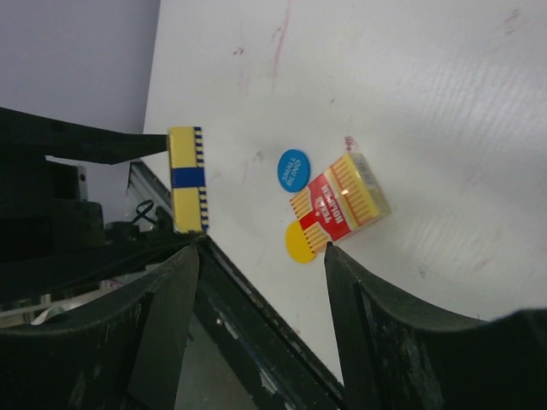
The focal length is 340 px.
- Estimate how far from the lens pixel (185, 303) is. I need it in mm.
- 124 mm
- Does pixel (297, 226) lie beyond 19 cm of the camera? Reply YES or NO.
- YES
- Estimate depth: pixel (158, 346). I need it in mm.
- 94 mm
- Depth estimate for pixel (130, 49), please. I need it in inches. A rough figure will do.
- 27 in
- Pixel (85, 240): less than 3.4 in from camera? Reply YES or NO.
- NO
